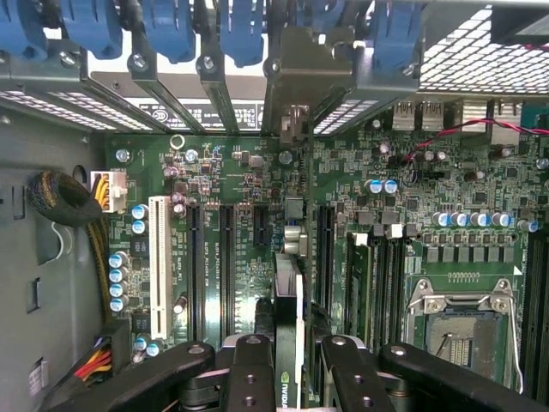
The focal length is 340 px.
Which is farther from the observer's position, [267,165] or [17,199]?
[267,165]

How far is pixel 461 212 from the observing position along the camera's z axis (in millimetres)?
220

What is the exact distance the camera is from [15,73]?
0.322 ft

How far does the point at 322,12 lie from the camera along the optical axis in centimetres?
9.0

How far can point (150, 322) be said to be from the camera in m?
0.211

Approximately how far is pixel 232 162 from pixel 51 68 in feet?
0.394

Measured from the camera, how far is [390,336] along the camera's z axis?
0.733 ft

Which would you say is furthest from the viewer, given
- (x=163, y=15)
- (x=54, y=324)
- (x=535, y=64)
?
(x=54, y=324)

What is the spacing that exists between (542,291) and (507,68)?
16.4 centimetres

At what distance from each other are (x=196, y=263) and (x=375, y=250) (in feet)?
0.375

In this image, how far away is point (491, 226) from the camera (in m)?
0.223

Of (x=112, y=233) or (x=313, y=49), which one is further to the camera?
(x=112, y=233)

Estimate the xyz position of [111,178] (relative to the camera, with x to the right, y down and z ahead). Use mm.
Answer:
(-90, -17, 186)

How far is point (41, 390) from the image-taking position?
0.518ft

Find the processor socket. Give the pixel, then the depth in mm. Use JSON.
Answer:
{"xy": [460, 331], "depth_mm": 225}

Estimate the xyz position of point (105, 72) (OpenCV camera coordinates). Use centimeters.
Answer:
(-5.2, -4.2, 10.3)

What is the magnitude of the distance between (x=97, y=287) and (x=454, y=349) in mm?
237

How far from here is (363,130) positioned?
0.699 ft

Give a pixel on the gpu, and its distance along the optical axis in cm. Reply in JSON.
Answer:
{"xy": [290, 308], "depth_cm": 13.1}
